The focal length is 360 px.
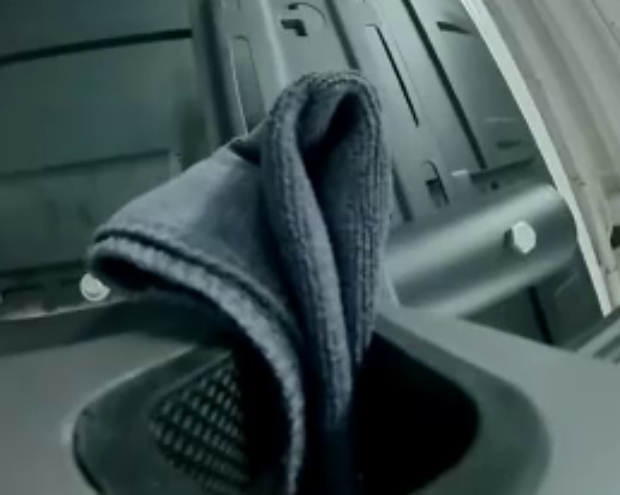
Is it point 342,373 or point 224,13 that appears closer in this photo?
point 342,373

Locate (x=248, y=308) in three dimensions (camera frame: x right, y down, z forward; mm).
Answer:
(-14, 15, 89)

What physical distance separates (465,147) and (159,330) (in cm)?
31.5

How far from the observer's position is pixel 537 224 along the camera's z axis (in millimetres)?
154

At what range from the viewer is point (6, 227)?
0.200 metres

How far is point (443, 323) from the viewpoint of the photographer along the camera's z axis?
98 mm

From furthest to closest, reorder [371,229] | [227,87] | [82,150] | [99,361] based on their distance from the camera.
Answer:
1. [82,150]
2. [227,87]
3. [371,229]
4. [99,361]

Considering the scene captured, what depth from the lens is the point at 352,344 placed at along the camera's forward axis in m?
0.094

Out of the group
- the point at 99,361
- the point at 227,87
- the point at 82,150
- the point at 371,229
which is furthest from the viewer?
the point at 82,150

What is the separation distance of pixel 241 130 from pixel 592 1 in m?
1.791

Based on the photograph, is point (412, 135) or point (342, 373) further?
point (412, 135)

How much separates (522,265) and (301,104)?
5.17 inches

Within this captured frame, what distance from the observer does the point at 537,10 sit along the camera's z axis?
1339mm

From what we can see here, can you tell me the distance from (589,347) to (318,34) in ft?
0.870

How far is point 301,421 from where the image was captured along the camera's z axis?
9.3 cm

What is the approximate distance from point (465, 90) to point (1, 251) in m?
0.425

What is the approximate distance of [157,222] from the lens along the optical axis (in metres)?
0.094

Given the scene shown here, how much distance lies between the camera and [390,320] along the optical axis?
3.89 inches

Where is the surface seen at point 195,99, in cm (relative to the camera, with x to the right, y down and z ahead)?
(-9.5, -11.6, 26.9)

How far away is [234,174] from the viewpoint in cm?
10.4

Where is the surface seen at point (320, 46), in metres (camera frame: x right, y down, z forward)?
(0.007, -0.125, 0.203)

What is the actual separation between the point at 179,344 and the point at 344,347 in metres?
0.039

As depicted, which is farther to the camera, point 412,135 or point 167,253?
point 412,135
